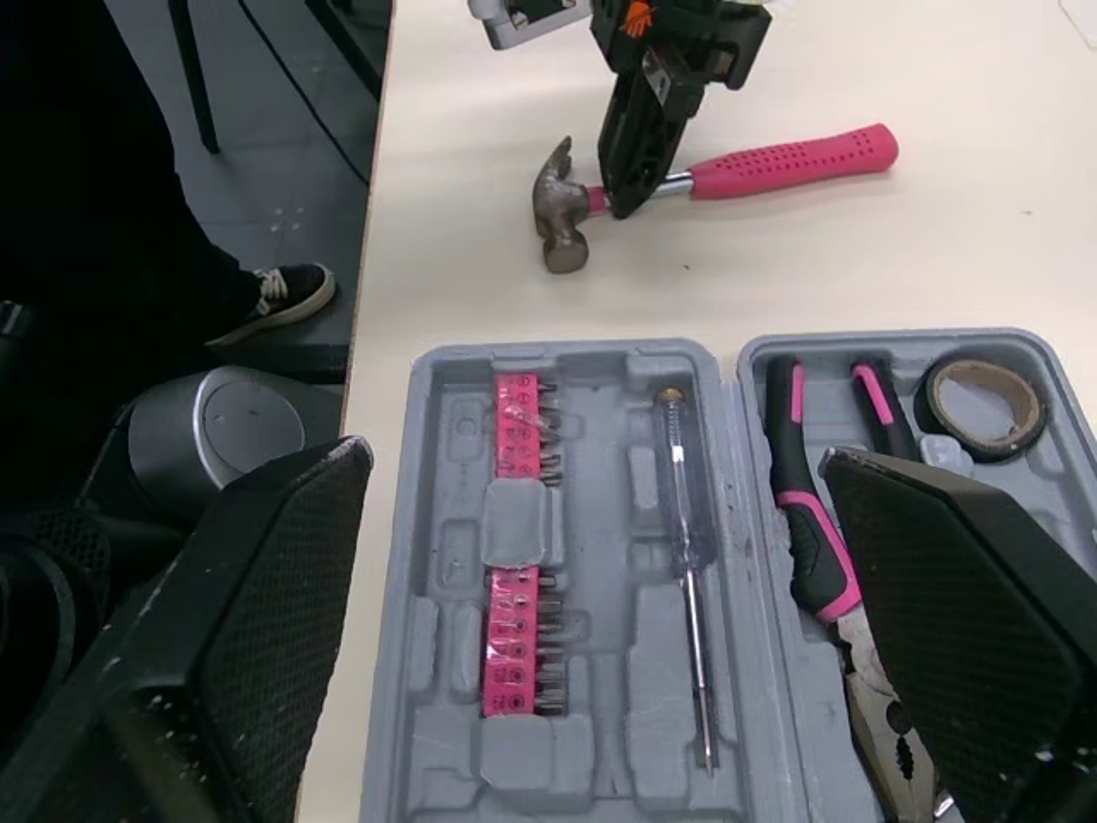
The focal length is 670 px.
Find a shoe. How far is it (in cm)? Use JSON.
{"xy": [295, 292], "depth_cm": 107.7}
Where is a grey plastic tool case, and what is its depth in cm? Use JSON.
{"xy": [611, 762], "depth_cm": 20.2}
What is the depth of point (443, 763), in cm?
20.4
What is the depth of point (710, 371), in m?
0.252
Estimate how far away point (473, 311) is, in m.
0.302
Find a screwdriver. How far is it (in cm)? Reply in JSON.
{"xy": [672, 412], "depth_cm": 25.1}
